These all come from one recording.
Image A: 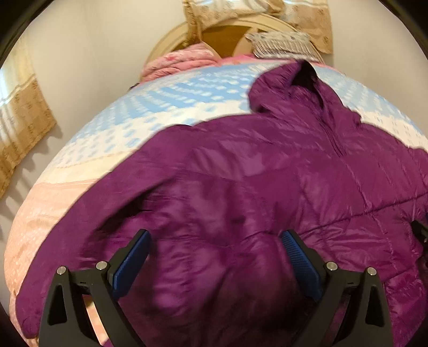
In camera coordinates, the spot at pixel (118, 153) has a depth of 26.0 centimetres.
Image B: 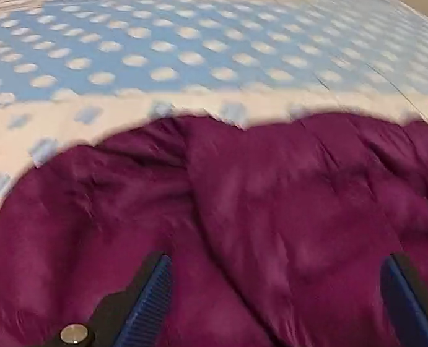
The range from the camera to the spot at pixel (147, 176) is 26.5 centimetres.
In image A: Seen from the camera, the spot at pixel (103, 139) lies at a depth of 34.4 centimetres.
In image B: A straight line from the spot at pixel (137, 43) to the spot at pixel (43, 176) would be 33.6 centimetres long.
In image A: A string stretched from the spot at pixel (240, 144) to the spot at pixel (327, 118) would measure 16.6 centimetres.
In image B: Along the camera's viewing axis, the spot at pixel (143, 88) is 42.4 centimetres out.
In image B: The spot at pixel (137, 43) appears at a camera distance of 52.2 centimetres.
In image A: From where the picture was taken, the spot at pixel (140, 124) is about 33.7 centimetres away.
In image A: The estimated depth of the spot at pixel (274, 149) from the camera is 15.2 centimetres.
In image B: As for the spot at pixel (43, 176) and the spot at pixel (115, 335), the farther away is the spot at pixel (43, 176).
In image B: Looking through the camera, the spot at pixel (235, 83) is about 44.6 centimetres away.
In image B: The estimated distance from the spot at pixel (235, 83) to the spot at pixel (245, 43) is 13.5 centimetres.
